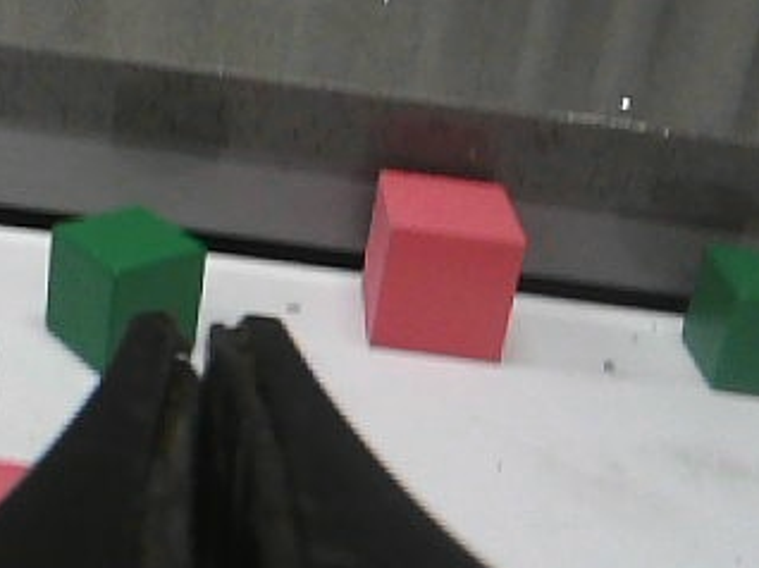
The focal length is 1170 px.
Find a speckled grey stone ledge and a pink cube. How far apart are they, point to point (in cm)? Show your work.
Speckled grey stone ledge: at (671, 91), depth ≈ 62.0 cm
Pink cube: at (447, 235), depth ≈ 50.7 cm
Offset across the image ≈ 15.5 cm
Depth offset = 62.0 - 50.7 = 11.3 cm
Distance = √(offset across the image² + depth offset²) = √(15.5² + 11.3²) = 19.2 cm
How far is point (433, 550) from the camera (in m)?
0.078
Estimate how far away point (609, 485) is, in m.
0.455
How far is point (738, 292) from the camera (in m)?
0.516
